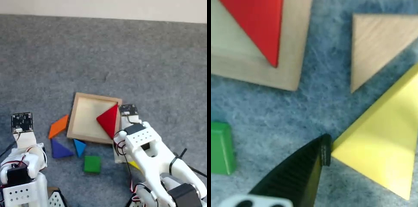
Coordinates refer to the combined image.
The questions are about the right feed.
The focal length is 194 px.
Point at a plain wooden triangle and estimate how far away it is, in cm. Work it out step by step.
Location: (380, 39)
Opposite edges: (360, 13), (396, 55)
Size in pixels = √((396 - 360)² + (55 - 13)²) = 55 px
Physical size ≈ 2.2 cm
Distance = focal length × physical size / size in pixels = 194 × 2.2 / 55 = 7.8 cm
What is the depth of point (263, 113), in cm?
10.7
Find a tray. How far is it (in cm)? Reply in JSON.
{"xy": [292, 56], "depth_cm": 8.3}
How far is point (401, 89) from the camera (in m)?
0.090
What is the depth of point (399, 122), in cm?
9.9
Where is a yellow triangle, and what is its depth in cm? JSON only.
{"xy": [389, 138], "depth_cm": 10.4}
